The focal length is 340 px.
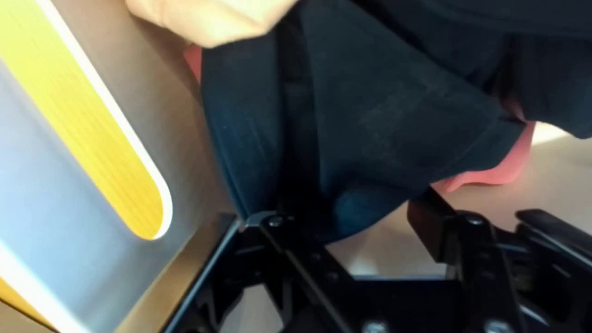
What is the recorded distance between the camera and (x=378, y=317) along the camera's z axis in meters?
0.073

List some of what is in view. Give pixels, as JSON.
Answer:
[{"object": "dark cloth", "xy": [384, 116]}, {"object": "peach cloth", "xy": [217, 19]}]

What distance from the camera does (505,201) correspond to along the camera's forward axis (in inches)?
7.35

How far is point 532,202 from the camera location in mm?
182

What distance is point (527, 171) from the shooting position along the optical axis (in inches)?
7.93

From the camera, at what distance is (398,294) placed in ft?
0.292
